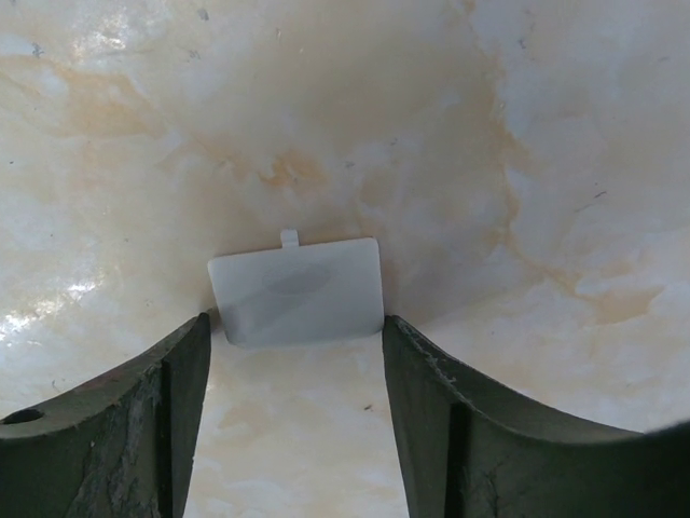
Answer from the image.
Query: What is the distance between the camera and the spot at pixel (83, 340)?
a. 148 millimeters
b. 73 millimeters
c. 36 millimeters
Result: a. 148 millimeters
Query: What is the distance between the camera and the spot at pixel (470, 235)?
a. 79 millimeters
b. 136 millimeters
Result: b. 136 millimeters
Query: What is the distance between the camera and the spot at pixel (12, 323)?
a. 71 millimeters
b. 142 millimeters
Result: b. 142 millimeters
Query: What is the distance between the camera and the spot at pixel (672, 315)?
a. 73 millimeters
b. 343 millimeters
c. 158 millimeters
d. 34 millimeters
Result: c. 158 millimeters
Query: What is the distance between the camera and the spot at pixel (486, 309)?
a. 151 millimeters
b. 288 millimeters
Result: a. 151 millimeters
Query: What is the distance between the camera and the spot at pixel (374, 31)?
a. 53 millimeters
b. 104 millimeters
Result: b. 104 millimeters
